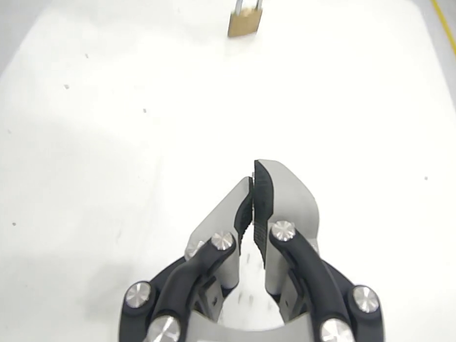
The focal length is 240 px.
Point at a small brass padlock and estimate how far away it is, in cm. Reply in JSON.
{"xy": [245, 23], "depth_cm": 29.1}
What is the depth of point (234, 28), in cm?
29.1
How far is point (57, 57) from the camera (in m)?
0.24
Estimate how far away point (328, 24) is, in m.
0.36
